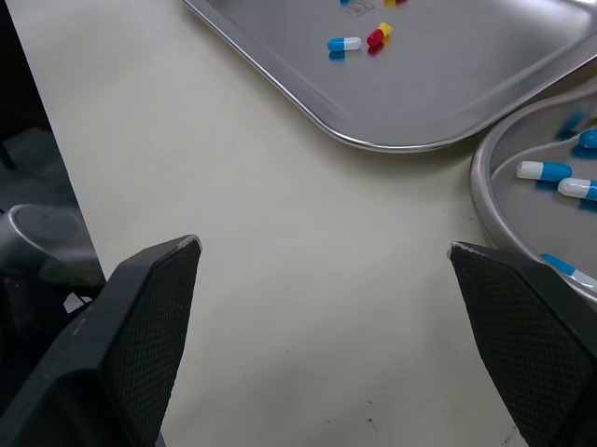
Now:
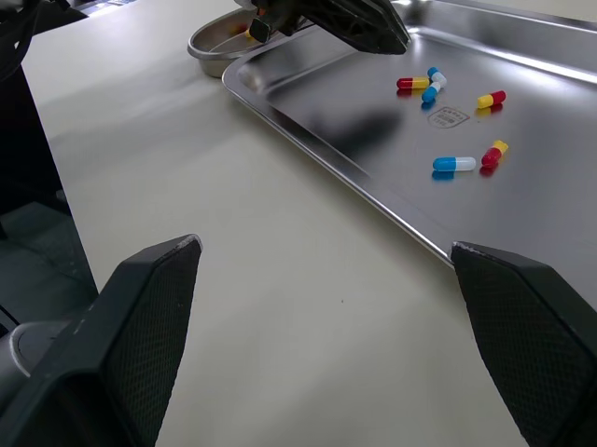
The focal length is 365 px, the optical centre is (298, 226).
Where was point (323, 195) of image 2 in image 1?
[239, 73]
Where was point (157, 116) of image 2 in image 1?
[117, 18]
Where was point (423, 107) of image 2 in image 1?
[342, 2]
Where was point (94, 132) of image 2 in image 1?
[62, 32]
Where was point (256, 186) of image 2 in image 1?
[189, 69]
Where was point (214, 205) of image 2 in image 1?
[154, 84]
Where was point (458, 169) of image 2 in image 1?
[346, 48]
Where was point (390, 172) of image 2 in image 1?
[295, 53]
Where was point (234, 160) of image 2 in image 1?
[176, 51]
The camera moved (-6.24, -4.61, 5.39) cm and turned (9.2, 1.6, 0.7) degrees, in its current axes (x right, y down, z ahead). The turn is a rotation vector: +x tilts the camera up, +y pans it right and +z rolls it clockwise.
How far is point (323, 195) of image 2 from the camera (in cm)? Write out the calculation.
In image 1: (239, 73)
Lens distortion: small
Without the rotation = (239, 73) rotated by (-9.2, -1.6, -0.7) degrees = (230, 138)
Parallax in x = 230 - 323 = -93 px
Pixels from centre = 230 - 298 = -68 px
Depth = (focal length × move right - pixels from centre × move ahead) / parallax = (365 × (-6.24) - (-68) × 5.39) / (-93) = (-2277.6 - (-366.52)) / (-93) = -1911.08 / (-93) = 20.5 cm
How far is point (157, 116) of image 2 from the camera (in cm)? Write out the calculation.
In image 1: (117, 18)
Lens distortion: small
Without the rotation = (117, 18) rotated by (-9.2, -1.6, -0.7) degrees = (116, 90)
Parallax in x = 116 - 157 = -41 px
Pixels from centre = 116 - 298 = -182 px
Depth = (focal length × move right - pixels from centre × move ahead) / parallax = (365 × (-6.24) - (-182) × 5.39) / (-41) = (-2277.6 - (-980.98)) / (-41) = -1296.62 / (-41) = 31.6 cm
